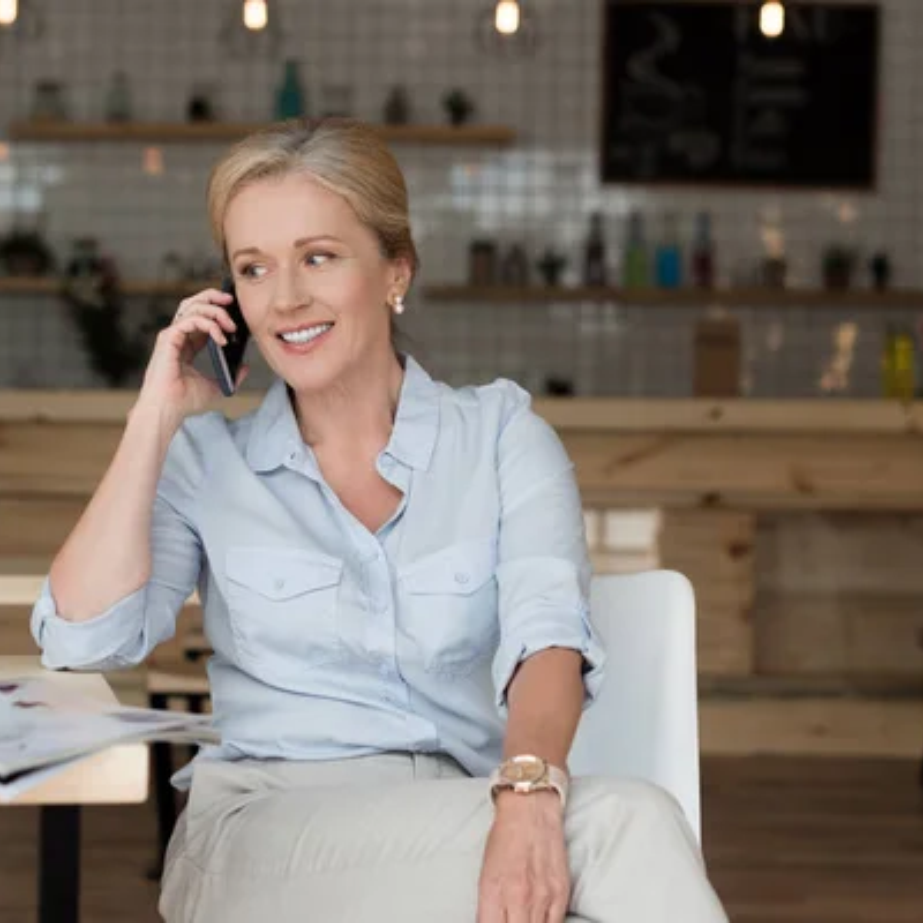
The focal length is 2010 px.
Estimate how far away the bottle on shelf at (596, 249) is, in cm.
719.9
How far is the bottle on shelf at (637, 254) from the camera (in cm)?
720.7
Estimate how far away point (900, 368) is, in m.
5.918
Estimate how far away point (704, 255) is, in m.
7.203
